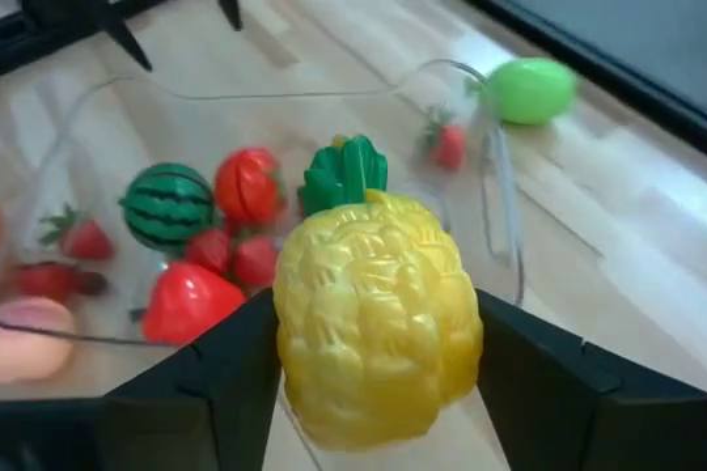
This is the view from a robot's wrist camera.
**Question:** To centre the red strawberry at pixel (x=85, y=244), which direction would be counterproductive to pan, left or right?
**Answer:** right

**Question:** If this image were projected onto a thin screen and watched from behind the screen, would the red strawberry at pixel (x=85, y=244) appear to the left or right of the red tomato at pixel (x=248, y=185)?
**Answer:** right

